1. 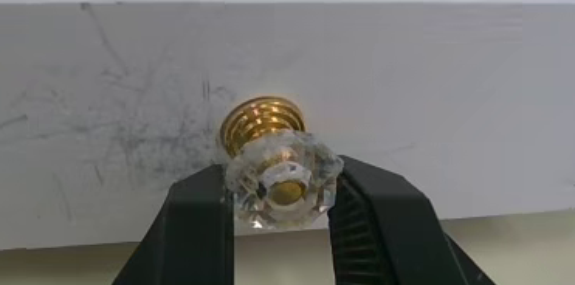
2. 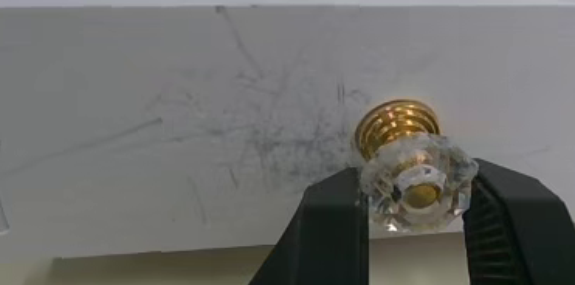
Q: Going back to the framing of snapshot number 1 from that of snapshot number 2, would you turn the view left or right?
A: right
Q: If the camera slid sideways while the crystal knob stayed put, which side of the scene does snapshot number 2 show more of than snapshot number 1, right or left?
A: left
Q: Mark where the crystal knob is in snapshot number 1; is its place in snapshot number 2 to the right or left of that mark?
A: right
